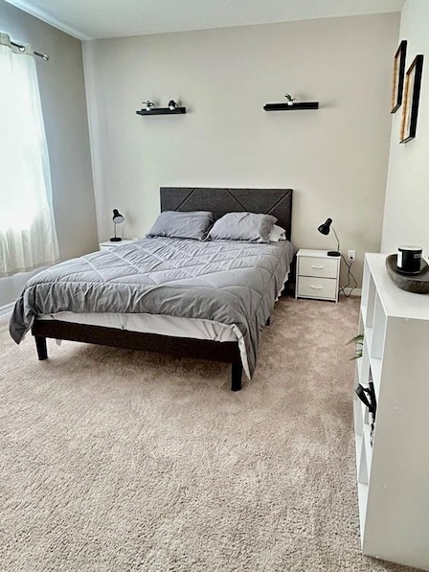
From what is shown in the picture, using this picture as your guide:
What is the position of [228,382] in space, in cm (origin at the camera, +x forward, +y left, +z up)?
(220, -10, -59)

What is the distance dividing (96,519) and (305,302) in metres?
2.48

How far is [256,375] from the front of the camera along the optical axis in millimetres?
2256

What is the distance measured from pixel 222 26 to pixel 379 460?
12.8 feet

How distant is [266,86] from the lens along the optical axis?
3331mm

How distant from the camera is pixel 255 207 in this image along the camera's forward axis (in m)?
3.66

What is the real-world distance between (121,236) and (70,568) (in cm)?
360

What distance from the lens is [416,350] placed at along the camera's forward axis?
39.0 inches

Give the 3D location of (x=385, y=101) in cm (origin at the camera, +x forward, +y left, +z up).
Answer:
(300, -165, 178)

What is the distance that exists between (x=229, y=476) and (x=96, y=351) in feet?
4.80

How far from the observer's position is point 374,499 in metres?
1.16

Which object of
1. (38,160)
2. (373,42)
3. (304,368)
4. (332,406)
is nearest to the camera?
(332,406)

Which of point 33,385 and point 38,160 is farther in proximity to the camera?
point 38,160

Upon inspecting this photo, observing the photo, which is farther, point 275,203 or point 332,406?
point 275,203

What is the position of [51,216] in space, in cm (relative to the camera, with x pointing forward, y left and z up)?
(363, 163, 73)

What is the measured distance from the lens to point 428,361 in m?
0.99

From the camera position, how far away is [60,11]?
10.4ft

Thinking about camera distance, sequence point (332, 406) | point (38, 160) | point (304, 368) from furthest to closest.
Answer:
point (38, 160) → point (304, 368) → point (332, 406)

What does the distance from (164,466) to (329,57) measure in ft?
11.8

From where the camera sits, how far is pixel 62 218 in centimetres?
391

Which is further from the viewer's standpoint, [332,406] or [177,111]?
[177,111]

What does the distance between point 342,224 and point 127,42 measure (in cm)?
310

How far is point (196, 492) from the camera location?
1512 mm
